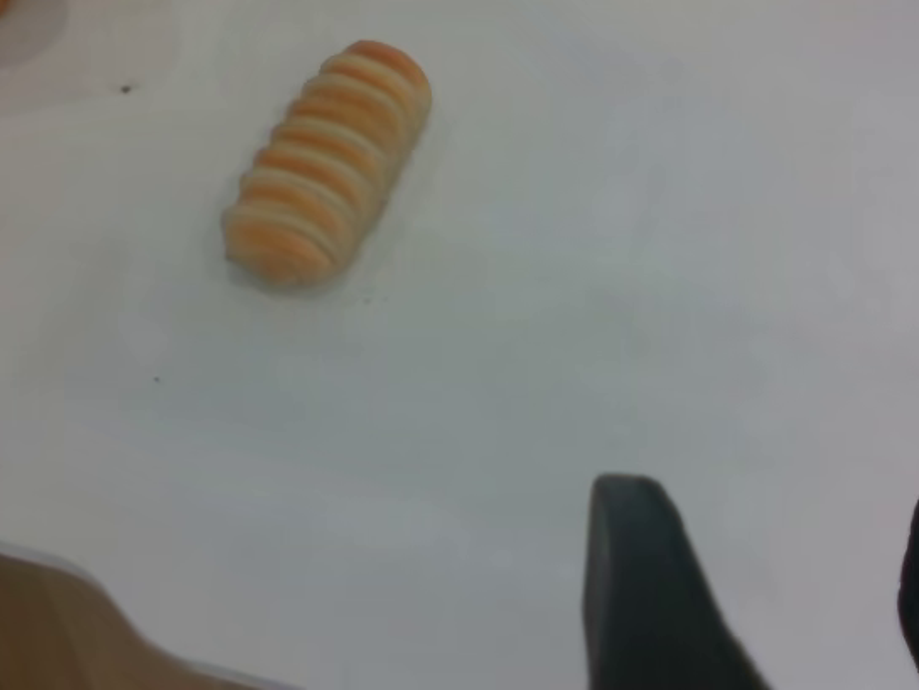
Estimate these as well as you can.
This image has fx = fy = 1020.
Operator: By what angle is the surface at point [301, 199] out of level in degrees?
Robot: 7
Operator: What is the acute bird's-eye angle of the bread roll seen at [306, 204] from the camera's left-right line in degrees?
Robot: 67
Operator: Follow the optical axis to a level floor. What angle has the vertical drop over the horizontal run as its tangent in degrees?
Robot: 61
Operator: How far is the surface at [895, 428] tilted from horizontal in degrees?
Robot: 0
